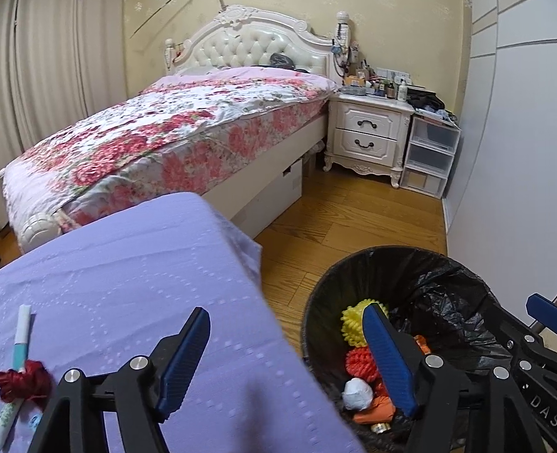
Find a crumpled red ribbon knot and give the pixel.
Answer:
(23,384)

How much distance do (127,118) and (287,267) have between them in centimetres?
92.4

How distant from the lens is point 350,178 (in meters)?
1.670

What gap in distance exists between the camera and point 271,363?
0.460 ft

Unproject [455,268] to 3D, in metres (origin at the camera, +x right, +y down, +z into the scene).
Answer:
(0.249, 0.054, 0.293)

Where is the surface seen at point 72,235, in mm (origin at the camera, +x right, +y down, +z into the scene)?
(-274, 6, 256)

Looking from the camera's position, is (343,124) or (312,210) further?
(343,124)

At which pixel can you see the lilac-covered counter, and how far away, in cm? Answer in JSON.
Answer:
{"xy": [124, 282], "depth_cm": 19.4}

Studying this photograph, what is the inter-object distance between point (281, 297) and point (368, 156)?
3.597 ft

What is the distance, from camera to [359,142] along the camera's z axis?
151.7 cm

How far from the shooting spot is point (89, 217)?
415 mm

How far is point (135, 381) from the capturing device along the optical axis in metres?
0.059

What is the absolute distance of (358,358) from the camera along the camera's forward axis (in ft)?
0.884

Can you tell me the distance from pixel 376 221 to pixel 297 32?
155.2cm

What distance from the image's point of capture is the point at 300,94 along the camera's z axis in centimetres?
114.7

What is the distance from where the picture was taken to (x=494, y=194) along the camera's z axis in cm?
63.7

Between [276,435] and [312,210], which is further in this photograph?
[312,210]

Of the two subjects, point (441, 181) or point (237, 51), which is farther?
point (237, 51)

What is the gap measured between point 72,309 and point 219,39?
7.997ft
